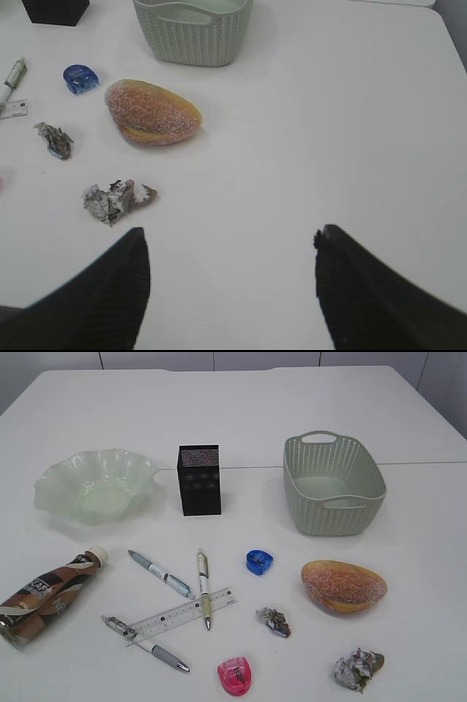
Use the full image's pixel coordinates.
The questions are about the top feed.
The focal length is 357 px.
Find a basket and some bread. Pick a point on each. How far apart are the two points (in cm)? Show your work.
Basket: pixel (194, 30), depth ≈ 44.9 cm
Bread: pixel (153, 111), depth ≈ 38.2 cm
Gap across the image ≈ 11.6 cm
Depth gap = 44.9 - 38.2 = 6.7 cm
Total distance = √(gap across the image² + depth gap²) = √(11.6² + 6.7²) = 13.4 cm
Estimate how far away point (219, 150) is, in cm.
42.6
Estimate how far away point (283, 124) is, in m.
0.454
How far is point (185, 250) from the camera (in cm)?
35.0
